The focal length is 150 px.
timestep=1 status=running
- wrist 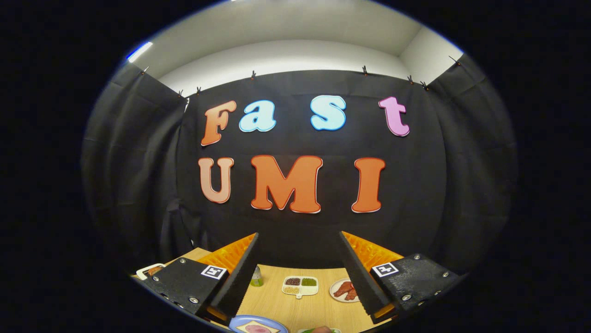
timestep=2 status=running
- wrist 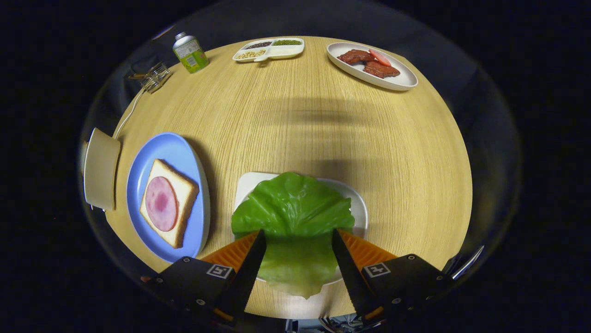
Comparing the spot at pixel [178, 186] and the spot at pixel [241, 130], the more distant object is the spot at pixel [241, 130].
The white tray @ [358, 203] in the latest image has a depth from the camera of 15.4 centimetres.
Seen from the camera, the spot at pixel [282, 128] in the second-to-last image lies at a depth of 75.0 centimetres.
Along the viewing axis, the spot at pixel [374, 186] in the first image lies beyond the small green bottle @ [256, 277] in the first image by 22.5 centimetres.
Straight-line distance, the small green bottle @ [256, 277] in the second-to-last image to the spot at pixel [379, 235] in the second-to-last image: 64.9 centimetres.
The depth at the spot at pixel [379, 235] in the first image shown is 67.0 centimetres.
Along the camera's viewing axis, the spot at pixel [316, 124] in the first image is 72.6 centimetres out.
